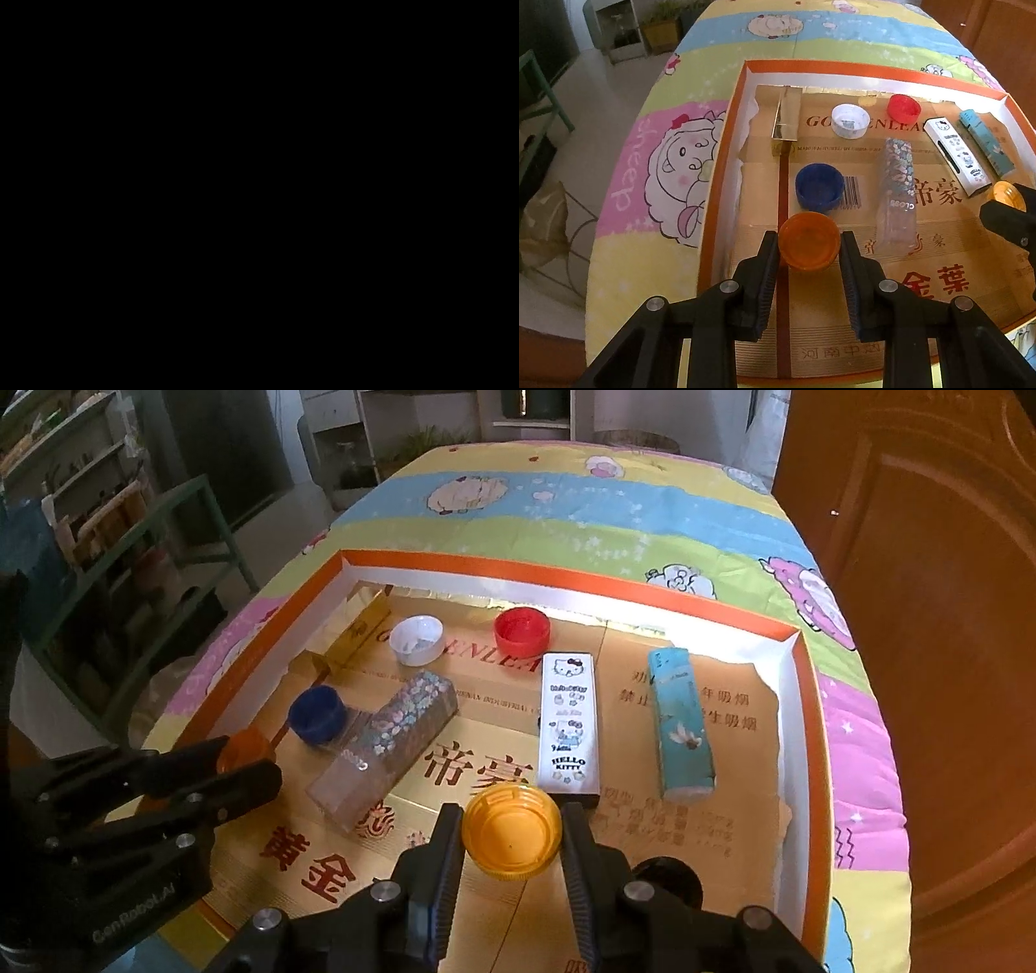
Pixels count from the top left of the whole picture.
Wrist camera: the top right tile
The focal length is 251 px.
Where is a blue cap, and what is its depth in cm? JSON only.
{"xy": [818, 186], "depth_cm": 15.6}
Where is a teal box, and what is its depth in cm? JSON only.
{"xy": [983, 143], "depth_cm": 19.9}
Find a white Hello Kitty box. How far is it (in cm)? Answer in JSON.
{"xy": [957, 150], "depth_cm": 18.3}
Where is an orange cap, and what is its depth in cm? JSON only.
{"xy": [809, 244], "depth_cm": 11.4}
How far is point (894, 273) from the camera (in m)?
0.132
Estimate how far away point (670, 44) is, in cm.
120.5
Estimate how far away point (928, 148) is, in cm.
19.6
